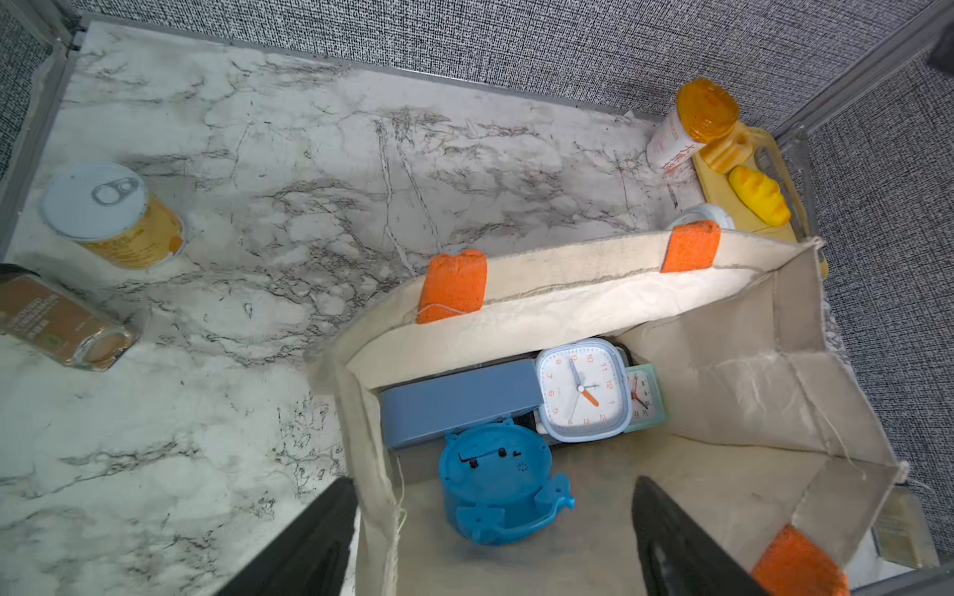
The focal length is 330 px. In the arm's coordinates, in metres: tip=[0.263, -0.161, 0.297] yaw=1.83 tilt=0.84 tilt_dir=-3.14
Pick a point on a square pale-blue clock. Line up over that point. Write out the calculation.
Square pale-blue clock: at (583, 390)
Going straight down, the gripper lands at: (414, 446)
Gap right in the picture ~ 0.154 m
Gap up in the picture ~ 0.049 m
Picture right, in the arm's axes = (cos(yaw), sin(yaw)) = (cos(1.83), sin(1.83)) = (-0.256, 0.967)
Picture up, in the arm's axes = (-sin(yaw), cos(yaw)) = (-0.967, -0.256)
Move = gap right * picture right + gap up * picture up = 0.154 * (-0.256, 0.967) + 0.049 * (-0.967, -0.256) = (-0.087, 0.136) m
Target = tip + move = (0.263, -0.161) + (-0.087, 0.136) = (0.176, -0.025) m
Length of the move = sqrt((-0.087)**2 + 0.136**2) = 0.161 m
Lined up already (within 0.02 m)? 0.161 >= 0.02, so no
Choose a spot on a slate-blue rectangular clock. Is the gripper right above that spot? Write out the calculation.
Slate-blue rectangular clock: at (459, 401)
Going straight down, the gripper lands at: (414, 446)
Gap right in the picture ~ 0.030 m
Gap up in the picture ~ 0.038 m
Picture right, in the arm's axes = (cos(yaw), sin(yaw)) = (cos(1.83), sin(1.83)) = (-0.256, 0.967)
Picture up, in the arm's axes = (-sin(yaw), cos(yaw)) = (-0.967, -0.256)
Move = gap right * picture right + gap up * picture up = 0.030 * (-0.256, 0.967) + 0.038 * (-0.967, -0.256) = (-0.044, 0.019) m
Target = tip + move = (0.263, -0.161) + (-0.044, 0.019) = (0.219, -0.142) m
Length of the move = sqrt((-0.044)**2 + 0.019**2) = 0.048 m
Lined up (within 0.02 m)? 0.048 >= 0.02, so no
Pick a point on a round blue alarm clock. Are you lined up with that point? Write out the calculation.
Round blue alarm clock: at (498, 485)
Going straight down, the gripper lands at: (414, 446)
Gap right in the picture ~ 0.065 m
Gap up in the picture ~ -0.027 m
Picture right, in the arm's axes = (cos(yaw), sin(yaw)) = (cos(1.83), sin(1.83)) = (-0.256, 0.967)
Picture up, in the arm's axes = (-sin(yaw), cos(yaw)) = (-0.967, -0.256)
Move = gap right * picture right + gap up * picture up = 0.065 * (-0.256, 0.967) + (-0.027) * (-0.967, -0.256) = (0.009, 0.070) m
Target = tip + move = (0.263, -0.161) + (0.009, 0.070) = (0.272, -0.091) m
Length of the move = sqrt(0.009**2 + 0.070**2) = 0.071 m
Lined up (within 0.02 m)? 0.071 >= 0.02, so no
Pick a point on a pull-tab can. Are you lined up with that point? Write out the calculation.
Pull-tab can: at (96, 200)
Going straight down, the gripper lands at: (414, 446)
Gap right in the picture ~ -0.291 m
Gap up in the picture ~ 0.193 m
Picture right, in the arm's axes = (cos(yaw), sin(yaw)) = (cos(1.83), sin(1.83)) = (-0.256, 0.967)
Picture up, in the arm's axes = (-sin(yaw), cos(yaw)) = (-0.967, -0.256)
Move = gap right * picture right + gap up * picture up = -0.291 * (-0.256, 0.967) + 0.193 * (-0.967, -0.256) = (-0.112, -0.331) m
Target = tip + move = (0.263, -0.161) + (-0.112, -0.331) = (0.151, -0.492) m
Length of the move = sqrt((-0.112)**2 + (-0.331)**2) = 0.349 m
Lined up (within 0.02 m)? 0.349 >= 0.02, so no
